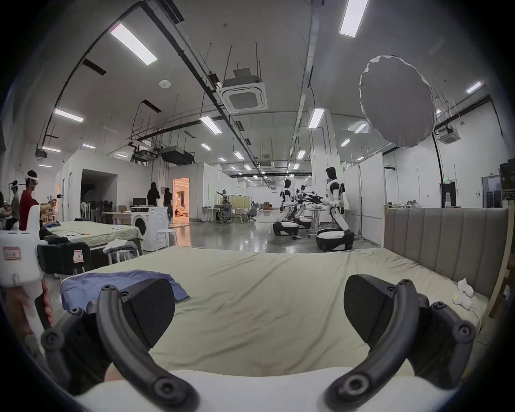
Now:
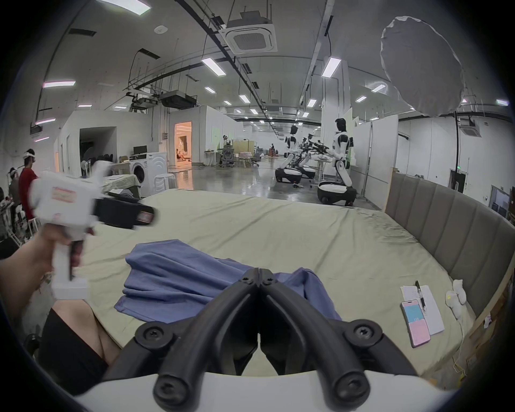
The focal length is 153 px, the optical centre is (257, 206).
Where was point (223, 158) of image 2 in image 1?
[220, 215]
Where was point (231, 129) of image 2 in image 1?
[227, 185]
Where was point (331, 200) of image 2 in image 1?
[330, 246]
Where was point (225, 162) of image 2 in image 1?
[222, 218]
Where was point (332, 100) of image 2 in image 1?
[320, 148]
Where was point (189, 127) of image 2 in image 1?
[187, 183]
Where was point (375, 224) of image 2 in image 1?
[376, 260]
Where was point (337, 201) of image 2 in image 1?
[336, 246]
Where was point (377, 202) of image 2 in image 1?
[374, 239]
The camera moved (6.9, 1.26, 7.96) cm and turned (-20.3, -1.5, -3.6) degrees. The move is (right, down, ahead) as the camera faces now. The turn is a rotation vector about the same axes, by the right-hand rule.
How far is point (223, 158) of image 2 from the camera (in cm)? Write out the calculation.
Same point in image 1: (220, 215)
Lens distortion: small
With the camera's turn undone = (220, 215) rotated by (20.3, 1.5, 3.6) degrees = (224, 157)
Parallax in x = 224 - 223 = 1 px, too small to triangulate
Depth ≈ 676.5 cm
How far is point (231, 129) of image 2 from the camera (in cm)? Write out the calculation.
Same point in image 1: (227, 185)
Lens distortion: too large to triangulate
Depth ≈ 796.5 cm
